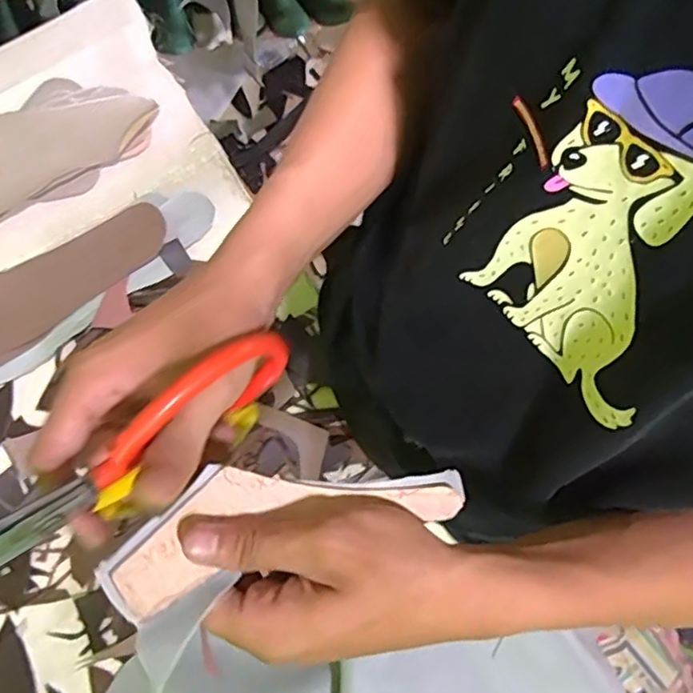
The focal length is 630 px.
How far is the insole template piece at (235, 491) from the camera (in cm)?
28.4
